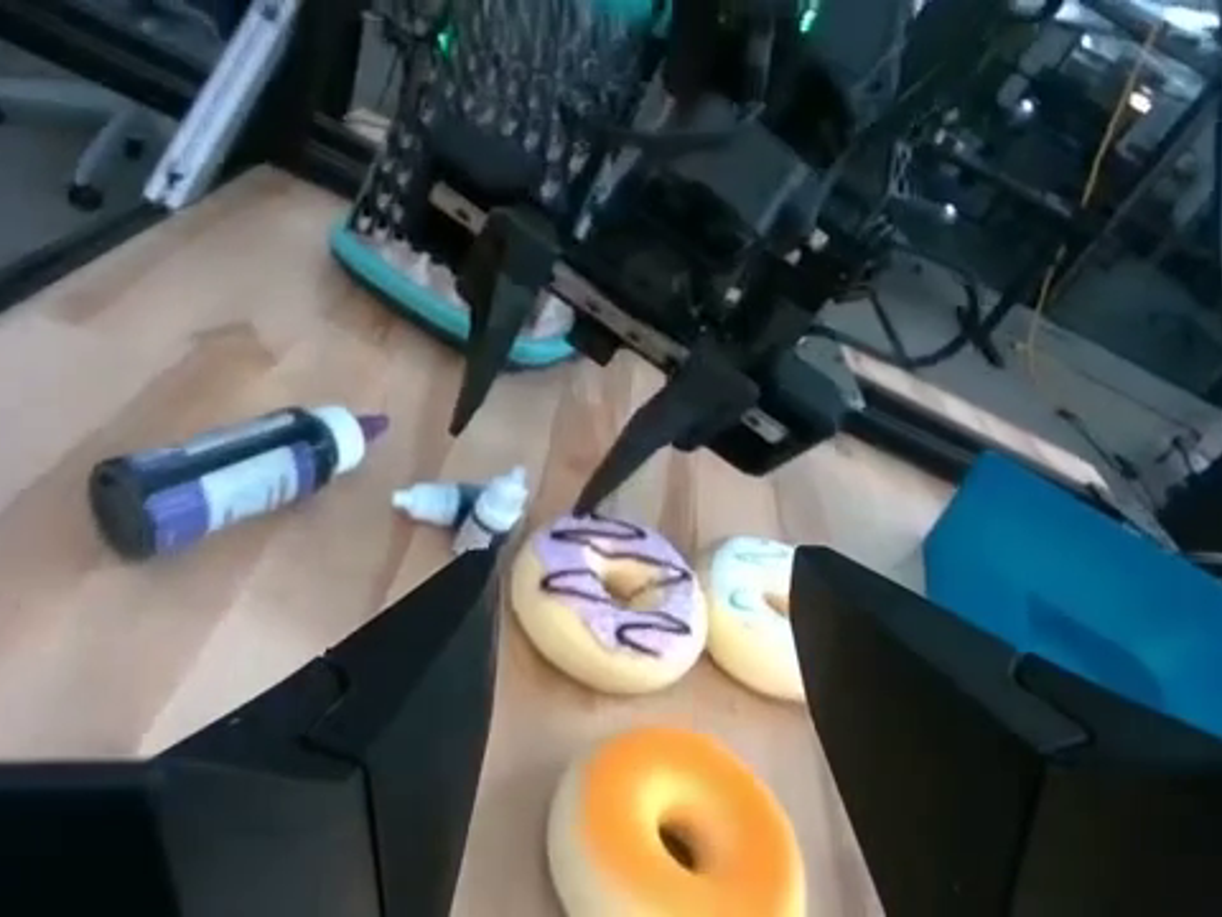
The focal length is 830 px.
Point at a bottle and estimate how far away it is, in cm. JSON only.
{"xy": [174, 492], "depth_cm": 25.9}
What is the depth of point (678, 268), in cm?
31.4
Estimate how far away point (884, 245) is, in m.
0.52
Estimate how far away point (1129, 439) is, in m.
4.00
